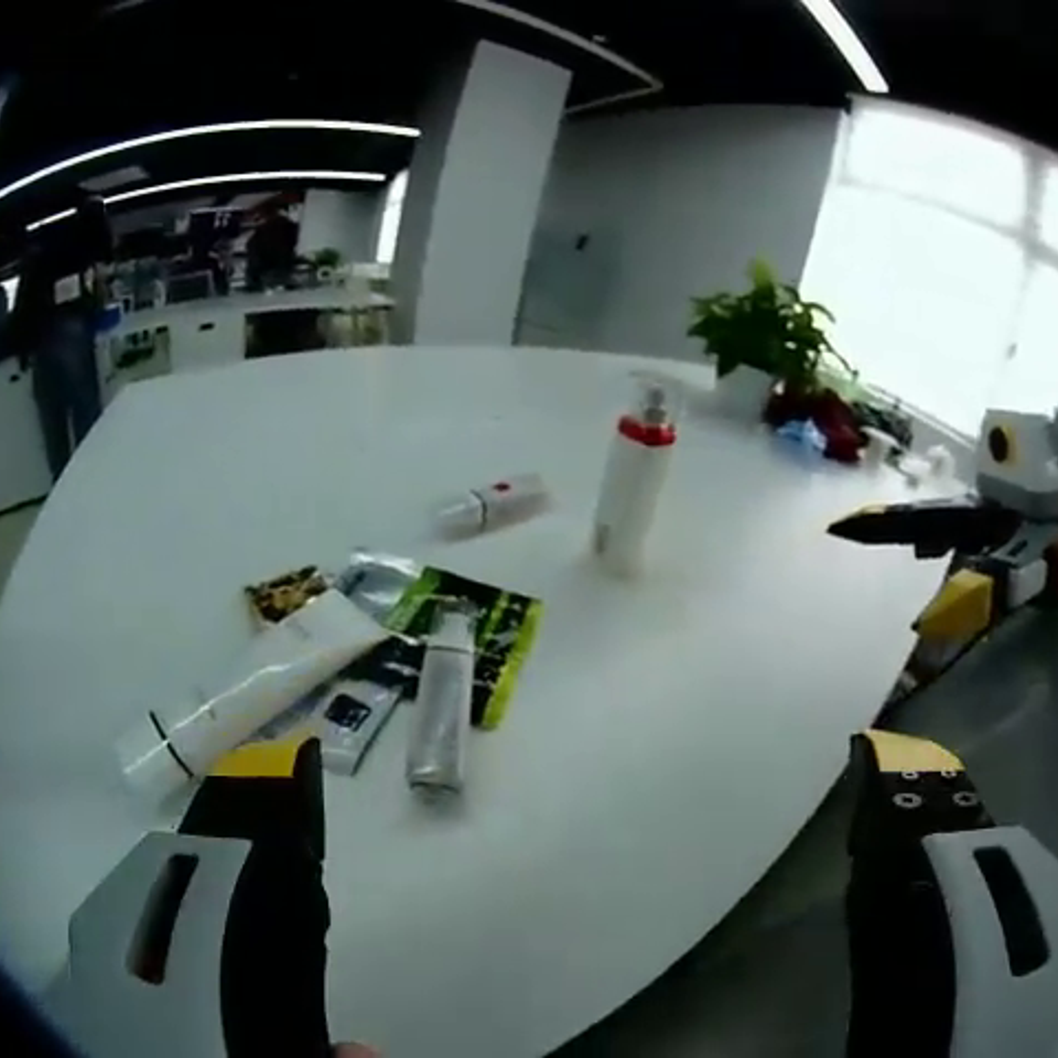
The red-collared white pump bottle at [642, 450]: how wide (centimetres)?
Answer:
Around 4.5 centimetres
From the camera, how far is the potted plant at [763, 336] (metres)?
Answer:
Around 0.886 metres
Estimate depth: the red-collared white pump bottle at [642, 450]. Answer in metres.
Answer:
Around 0.330 metres
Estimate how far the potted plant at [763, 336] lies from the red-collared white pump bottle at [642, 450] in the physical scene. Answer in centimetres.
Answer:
Around 77.0 centimetres
